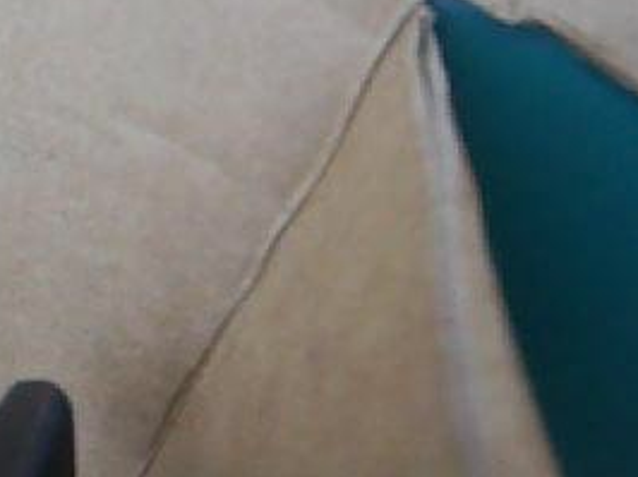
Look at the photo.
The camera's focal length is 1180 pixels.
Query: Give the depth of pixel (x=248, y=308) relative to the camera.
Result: 12.9 cm
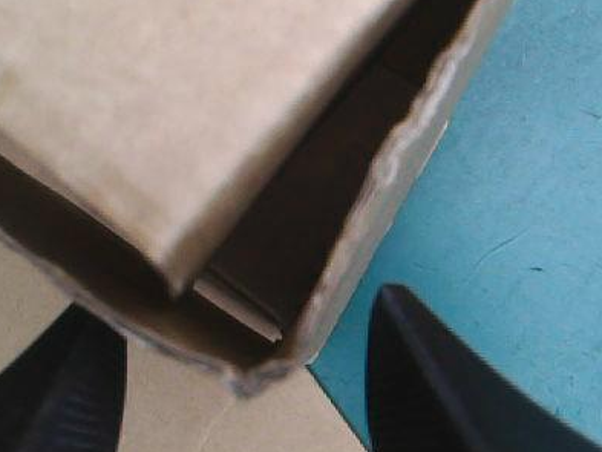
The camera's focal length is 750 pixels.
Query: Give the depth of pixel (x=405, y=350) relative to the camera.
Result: 10.1 cm
